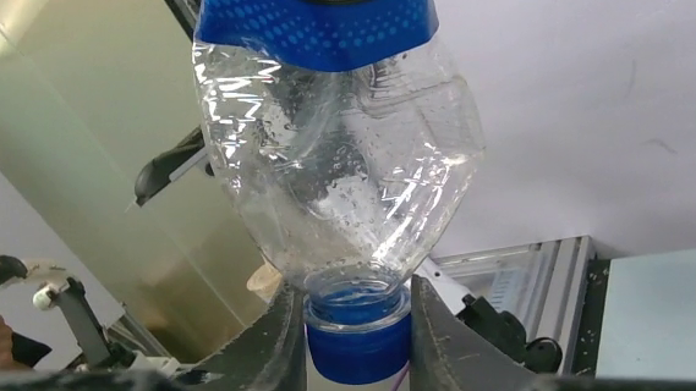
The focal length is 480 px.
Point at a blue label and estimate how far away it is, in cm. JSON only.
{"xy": [330, 20], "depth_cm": 9.0}
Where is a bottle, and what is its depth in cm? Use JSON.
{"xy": [344, 141], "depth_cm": 10.3}
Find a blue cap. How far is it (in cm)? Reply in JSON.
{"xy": [357, 352], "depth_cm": 11.9}
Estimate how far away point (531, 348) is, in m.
0.532
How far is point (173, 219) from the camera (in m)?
1.544
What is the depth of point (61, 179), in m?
1.649
